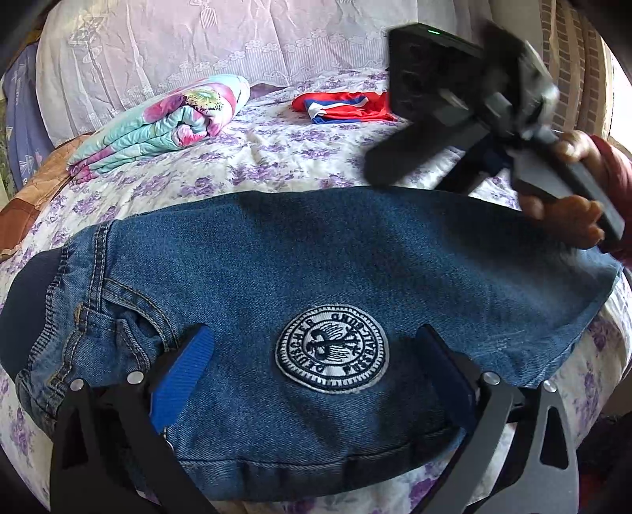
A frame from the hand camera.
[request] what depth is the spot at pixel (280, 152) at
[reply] Approx. 33.2 cm
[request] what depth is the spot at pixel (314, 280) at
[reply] Approx. 12.1 cm
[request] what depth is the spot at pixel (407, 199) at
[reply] Approx. 13.7 cm
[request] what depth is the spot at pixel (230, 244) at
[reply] Approx. 12.7 cm
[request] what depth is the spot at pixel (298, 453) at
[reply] Approx. 6.7 cm
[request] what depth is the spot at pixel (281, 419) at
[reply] Approx. 7.7 cm
